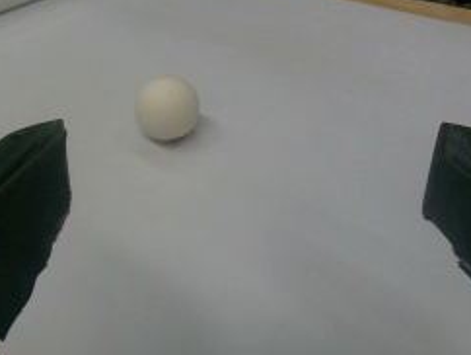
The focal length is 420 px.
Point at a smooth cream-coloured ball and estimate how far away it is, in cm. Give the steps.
Position in the image: (168, 96)
Edges: (137, 108), (199, 108)
Size in pixels = 199 − 137 = 62 px
Physical size ≈ 3.7 cm
Depth = focal length × physical size / size in pixels = 420 × 3.7 / 62 = 25.1 cm
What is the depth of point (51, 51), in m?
0.38
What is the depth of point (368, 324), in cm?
17.2
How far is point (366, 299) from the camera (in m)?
0.18
